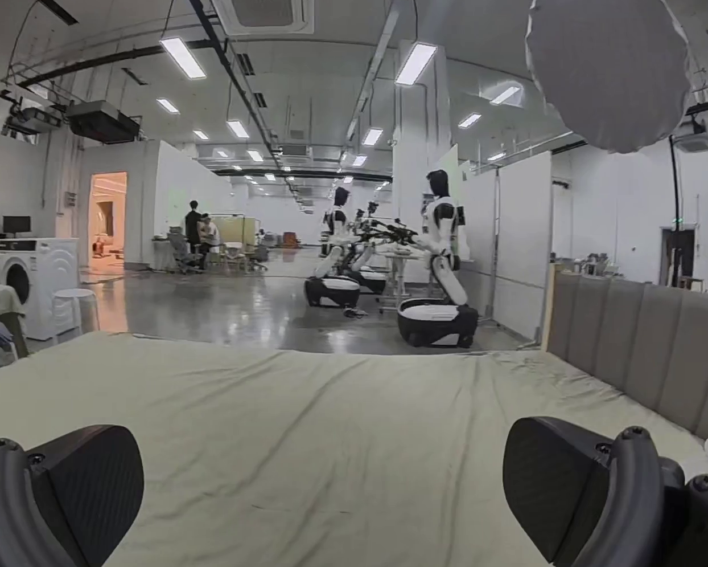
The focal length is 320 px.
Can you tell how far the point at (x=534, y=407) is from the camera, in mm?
About 786 millimetres from the camera.
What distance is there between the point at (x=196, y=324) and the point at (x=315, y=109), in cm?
approx 741.2 centimetres
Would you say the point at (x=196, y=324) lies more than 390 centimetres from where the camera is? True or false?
false
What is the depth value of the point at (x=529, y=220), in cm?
Maybe 285.4 centimetres.
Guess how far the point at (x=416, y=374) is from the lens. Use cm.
It's roughly 105.0 centimetres from the lens.
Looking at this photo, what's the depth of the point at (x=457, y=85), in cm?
Depth: 677.4 centimetres.
